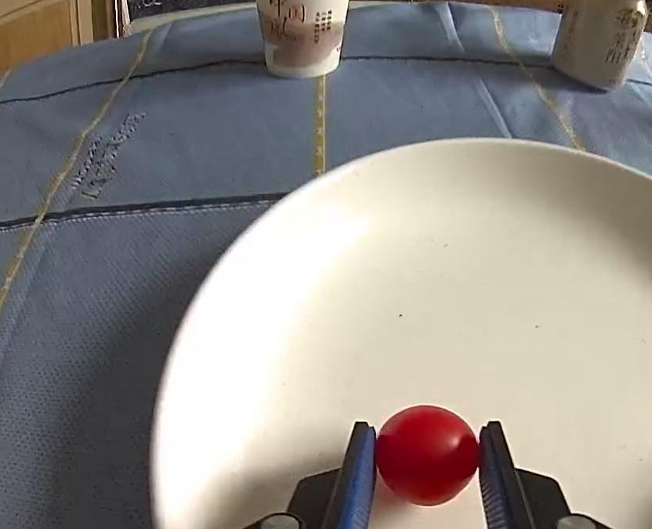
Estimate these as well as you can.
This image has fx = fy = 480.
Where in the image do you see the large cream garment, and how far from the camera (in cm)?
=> I don't see the large cream garment anywhere in the frame.
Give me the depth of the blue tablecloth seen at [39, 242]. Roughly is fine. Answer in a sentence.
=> I'd say 22 centimetres.
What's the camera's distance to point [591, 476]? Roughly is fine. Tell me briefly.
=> 13 centimetres or so.
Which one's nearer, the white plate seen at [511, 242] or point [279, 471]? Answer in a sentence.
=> The closer one is point [279, 471].
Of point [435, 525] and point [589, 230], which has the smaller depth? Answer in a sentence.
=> It looks like point [435, 525] is nearer.
